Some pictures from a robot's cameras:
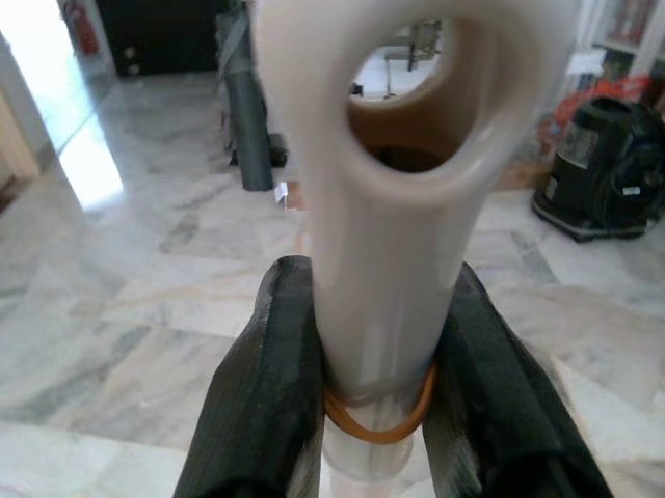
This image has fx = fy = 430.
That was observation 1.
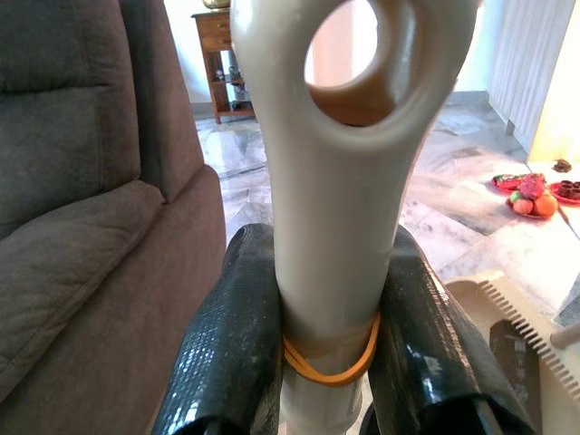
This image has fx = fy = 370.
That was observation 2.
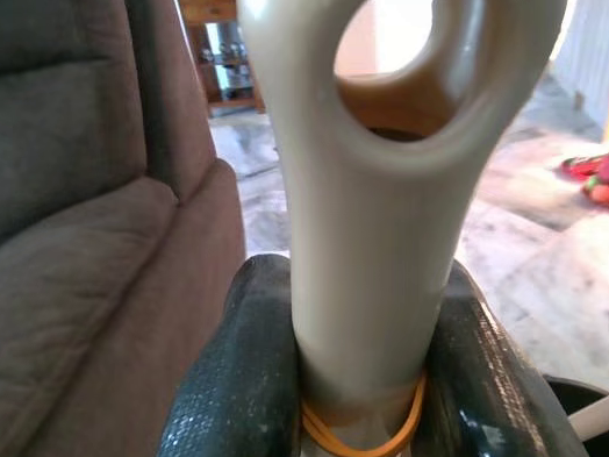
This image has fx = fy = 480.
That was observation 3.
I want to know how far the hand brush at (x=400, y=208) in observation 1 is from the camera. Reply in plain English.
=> Close to 0.068 meters.
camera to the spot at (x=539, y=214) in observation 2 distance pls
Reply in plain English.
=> About 1.380 meters from the camera.
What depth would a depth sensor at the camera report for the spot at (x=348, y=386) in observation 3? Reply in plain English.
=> The camera is 0.065 meters from the spot at (x=348, y=386) in observation 3.
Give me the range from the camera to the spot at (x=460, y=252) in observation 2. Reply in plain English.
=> Somewhere near 1.280 meters.
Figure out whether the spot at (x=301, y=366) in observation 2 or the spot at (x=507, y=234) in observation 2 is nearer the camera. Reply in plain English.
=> Pretty sure it's the spot at (x=301, y=366) in observation 2.
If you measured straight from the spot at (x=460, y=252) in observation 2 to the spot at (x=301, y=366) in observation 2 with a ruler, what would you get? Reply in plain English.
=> My estimate is 1.347 meters.
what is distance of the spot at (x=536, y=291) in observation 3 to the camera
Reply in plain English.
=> Maybe 1.175 meters.
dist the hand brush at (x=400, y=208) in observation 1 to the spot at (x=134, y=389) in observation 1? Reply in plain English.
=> Around 1.055 meters.
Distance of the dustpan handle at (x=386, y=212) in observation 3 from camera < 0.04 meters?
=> no
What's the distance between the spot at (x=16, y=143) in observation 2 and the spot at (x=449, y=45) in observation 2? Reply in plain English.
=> approx 0.765 meters
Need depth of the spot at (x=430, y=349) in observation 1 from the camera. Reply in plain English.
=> Close to 0.067 meters.
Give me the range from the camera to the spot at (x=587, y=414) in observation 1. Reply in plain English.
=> Maybe 0.894 meters.
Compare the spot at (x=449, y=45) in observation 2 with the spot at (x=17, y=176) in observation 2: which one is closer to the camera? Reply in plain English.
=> The spot at (x=449, y=45) in observation 2 is closest.
